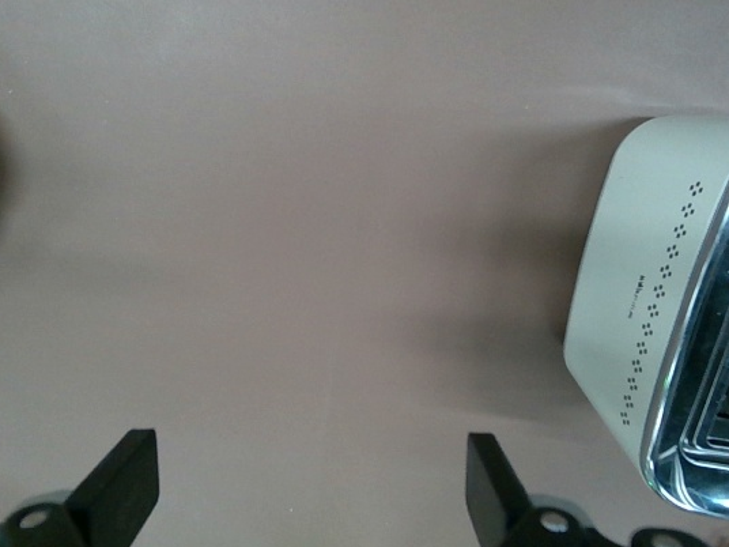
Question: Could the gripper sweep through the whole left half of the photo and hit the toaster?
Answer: No

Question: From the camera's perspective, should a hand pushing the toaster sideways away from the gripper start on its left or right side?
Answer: Left

